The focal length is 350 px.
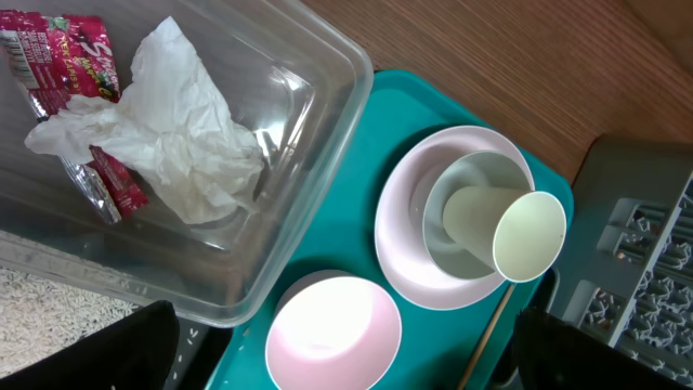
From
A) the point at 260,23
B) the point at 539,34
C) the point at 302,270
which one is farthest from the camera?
the point at 539,34

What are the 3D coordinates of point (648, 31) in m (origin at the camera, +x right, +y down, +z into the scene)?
(0.358, -0.196, 0.416)

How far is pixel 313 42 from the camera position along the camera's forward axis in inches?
8.48

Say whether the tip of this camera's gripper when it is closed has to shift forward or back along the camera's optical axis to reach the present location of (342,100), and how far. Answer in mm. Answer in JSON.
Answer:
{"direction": "forward", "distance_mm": 129}

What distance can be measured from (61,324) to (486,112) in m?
0.421

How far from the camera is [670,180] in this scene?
34.2 cm

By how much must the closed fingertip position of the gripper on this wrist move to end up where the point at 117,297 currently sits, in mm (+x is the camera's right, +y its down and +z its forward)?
(-124, 21, 93)

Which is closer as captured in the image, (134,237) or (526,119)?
(134,237)

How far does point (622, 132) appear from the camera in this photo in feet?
1.424

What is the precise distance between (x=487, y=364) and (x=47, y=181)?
1.523ft

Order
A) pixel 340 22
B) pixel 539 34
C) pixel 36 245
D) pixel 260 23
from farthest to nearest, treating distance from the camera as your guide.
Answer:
pixel 539 34 → pixel 340 22 → pixel 260 23 → pixel 36 245

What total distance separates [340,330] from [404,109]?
0.219m

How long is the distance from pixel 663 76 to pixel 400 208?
39.7 cm

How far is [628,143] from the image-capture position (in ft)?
1.299

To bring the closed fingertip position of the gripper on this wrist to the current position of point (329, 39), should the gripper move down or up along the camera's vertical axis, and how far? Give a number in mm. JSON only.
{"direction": "up", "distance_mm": 124}

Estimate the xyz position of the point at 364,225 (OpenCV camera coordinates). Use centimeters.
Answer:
(1.6, 2.8, 33.8)

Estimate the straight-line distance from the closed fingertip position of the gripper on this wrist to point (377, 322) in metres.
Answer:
0.250

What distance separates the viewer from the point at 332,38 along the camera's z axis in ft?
0.665

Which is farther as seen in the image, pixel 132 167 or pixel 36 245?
pixel 132 167

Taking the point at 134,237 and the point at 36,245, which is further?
the point at 134,237

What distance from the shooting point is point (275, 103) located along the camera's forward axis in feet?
0.957

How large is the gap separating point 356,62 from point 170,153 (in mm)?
139

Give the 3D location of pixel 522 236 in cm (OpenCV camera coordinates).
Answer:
(14.6, 3.4, 29.2)

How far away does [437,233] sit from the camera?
1.163 feet

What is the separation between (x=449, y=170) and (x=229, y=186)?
0.660 ft

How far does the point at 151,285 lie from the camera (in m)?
0.197

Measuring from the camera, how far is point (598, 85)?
16.03 inches
